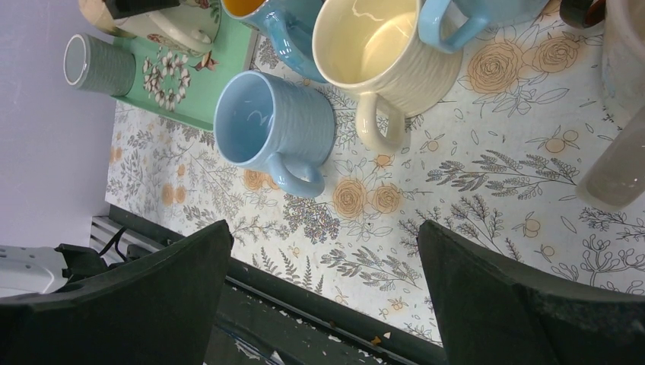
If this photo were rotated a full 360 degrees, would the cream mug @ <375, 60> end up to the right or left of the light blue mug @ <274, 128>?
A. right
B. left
A
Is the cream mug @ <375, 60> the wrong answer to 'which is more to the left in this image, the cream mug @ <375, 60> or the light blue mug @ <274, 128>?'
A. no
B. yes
B
